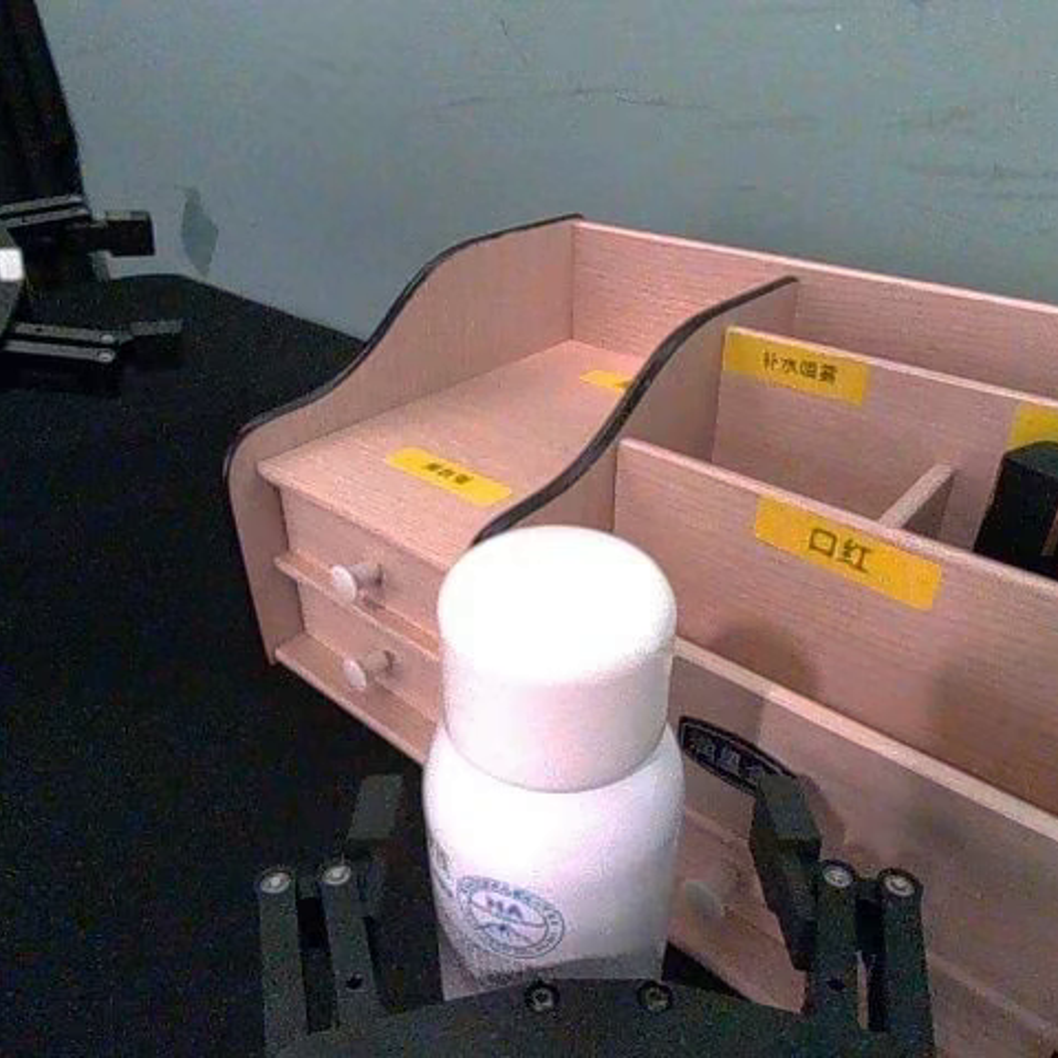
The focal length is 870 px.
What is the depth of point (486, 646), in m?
0.118
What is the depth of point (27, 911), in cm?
24.5
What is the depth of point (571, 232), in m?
0.380
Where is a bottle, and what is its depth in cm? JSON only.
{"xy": [552, 783], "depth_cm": 12.5}
